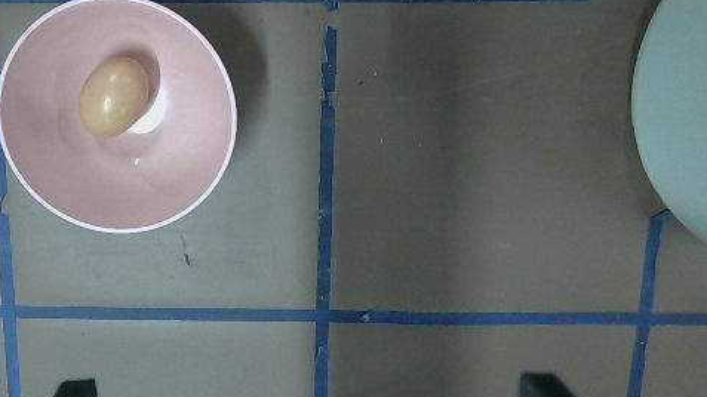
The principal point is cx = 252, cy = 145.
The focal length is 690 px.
### Please provide the x, y, z coordinates, in cm, of the egg in a frame centered at the closed fingertips of the gripper and aligned with the camera (x right, y down, z forward).
-10.2, -9.3, 29.5

